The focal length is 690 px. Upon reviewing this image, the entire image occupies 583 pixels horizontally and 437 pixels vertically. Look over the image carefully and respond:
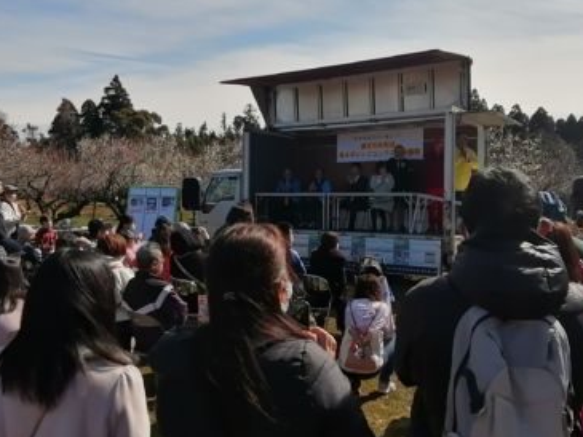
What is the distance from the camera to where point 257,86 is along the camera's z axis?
12159 millimetres

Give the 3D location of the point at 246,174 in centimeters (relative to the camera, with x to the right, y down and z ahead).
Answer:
(-79, -78, 1213)

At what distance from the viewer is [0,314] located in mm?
3851

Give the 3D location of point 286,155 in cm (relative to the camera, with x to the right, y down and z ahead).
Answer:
(-9, -118, 1279)

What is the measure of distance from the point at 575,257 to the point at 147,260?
357cm

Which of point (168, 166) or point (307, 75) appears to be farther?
point (168, 166)

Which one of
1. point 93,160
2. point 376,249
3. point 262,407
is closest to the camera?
point 262,407

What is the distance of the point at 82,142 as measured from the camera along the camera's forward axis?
3932 centimetres

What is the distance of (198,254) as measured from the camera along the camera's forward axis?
6.69m

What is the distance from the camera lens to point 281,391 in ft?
5.67

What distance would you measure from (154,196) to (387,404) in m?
9.67

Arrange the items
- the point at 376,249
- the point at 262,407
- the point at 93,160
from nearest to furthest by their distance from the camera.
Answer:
the point at 262,407, the point at 376,249, the point at 93,160

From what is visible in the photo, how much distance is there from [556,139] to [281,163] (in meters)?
40.5

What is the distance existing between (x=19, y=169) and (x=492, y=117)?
2470cm

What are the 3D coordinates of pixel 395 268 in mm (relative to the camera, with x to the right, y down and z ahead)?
(1592, 765, 10640)

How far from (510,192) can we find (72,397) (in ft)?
4.55

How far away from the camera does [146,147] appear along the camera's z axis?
38.0 metres

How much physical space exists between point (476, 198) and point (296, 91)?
1008 cm

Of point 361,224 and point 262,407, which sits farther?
point 361,224

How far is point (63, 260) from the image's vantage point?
6.46ft

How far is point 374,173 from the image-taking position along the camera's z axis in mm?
12596

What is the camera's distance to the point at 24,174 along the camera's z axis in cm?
3043

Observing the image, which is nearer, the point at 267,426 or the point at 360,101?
the point at 267,426
